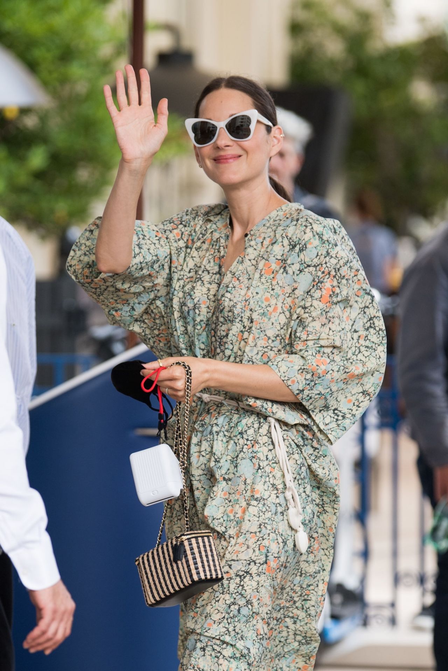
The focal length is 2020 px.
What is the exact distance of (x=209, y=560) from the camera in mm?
4324

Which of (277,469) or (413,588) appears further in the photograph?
(413,588)

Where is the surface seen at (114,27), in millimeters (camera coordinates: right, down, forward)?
(-897, -2535, 16594)

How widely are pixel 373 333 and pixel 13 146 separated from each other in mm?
11534

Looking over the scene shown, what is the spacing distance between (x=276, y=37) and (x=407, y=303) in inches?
1267

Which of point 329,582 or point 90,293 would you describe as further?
point 329,582

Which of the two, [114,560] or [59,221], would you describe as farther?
[59,221]

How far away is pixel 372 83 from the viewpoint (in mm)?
44937

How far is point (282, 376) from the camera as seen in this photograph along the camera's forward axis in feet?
14.9

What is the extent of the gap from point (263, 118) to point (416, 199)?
1831 inches

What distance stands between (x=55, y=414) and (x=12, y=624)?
0.98 meters

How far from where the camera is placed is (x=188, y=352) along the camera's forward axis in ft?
16.4

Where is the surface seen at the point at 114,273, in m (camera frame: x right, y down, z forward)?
(-0.26, -0.15, 4.79)

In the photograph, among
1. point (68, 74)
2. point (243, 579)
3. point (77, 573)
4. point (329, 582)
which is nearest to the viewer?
point (243, 579)

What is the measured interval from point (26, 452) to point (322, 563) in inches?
30.6

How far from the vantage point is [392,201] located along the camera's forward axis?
51437 mm

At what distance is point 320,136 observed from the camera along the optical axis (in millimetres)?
28172

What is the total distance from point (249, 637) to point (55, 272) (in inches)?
652

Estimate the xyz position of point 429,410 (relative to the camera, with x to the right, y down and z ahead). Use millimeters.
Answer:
(710, 259, 6961)

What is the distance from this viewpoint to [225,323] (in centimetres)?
476

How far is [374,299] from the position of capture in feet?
15.8

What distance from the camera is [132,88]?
4676 mm

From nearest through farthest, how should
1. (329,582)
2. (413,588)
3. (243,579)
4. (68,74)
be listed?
(243,579) → (329,582) → (413,588) → (68,74)
